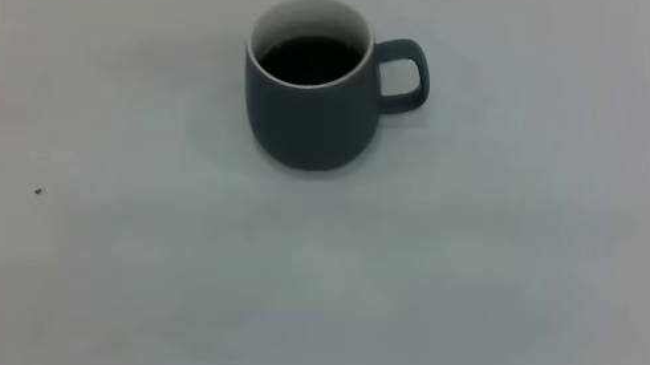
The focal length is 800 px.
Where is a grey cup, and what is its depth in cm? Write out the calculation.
Pixel: (313, 128)
Edge pixels: (272, 9), (372, 136)
Span in pixels = sqrt((372 - 272)**2 + (136 - 9)**2) = 162 px
Actual span ~ 11.2 cm
Distance = focal length * actual span / span in pixels = 800 * 11.2 / 162 = 55.3 cm
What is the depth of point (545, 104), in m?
0.618
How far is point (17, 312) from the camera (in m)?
0.536
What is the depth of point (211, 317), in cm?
53.2
